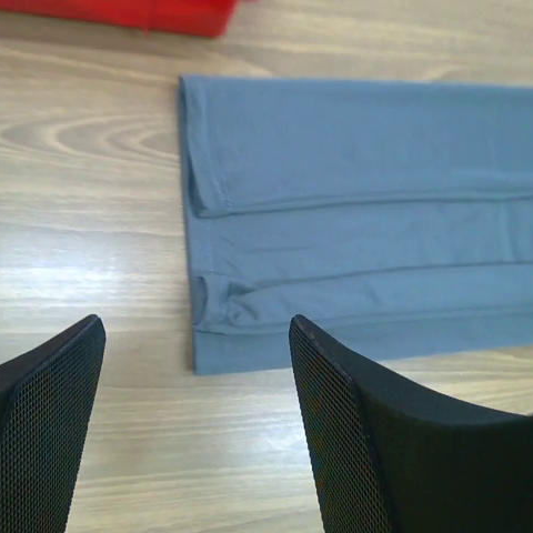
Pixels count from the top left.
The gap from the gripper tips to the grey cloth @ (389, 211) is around 0.242 meters.
